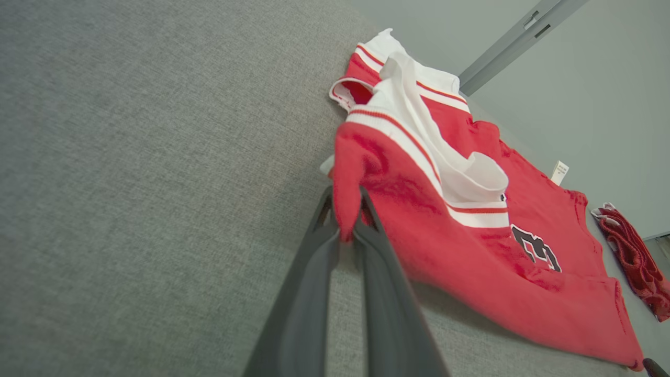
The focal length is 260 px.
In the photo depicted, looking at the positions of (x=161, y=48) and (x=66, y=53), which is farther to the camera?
(x=161, y=48)

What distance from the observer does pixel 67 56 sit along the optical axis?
0.392ft

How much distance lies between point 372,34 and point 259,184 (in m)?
0.266

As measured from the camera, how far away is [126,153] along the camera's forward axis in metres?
0.115

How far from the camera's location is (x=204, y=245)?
0.116 metres

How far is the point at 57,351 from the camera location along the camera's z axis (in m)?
0.081

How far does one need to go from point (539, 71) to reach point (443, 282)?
2.449 ft

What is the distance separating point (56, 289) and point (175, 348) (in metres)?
0.048

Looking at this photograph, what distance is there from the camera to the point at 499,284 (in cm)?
16.3

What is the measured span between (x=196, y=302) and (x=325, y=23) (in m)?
0.264

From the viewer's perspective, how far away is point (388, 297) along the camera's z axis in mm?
62

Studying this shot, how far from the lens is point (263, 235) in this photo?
13.0 cm

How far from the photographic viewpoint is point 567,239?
302mm

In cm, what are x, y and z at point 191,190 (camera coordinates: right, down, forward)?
(-6.9, 0.5, 12.2)

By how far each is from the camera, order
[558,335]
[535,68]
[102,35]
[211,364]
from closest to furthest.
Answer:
[211,364] < [102,35] < [558,335] < [535,68]

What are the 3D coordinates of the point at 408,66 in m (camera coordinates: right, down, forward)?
(0.046, -0.071, 0.160)

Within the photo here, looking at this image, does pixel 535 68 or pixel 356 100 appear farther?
pixel 535 68

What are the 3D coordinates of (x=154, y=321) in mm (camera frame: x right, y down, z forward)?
(-71, 56, 97)

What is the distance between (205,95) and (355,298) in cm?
14.2

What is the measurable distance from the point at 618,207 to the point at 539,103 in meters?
0.584

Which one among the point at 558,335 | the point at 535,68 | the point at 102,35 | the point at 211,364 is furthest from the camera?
the point at 535,68

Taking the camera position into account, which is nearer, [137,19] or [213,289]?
[213,289]

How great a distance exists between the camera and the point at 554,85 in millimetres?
641
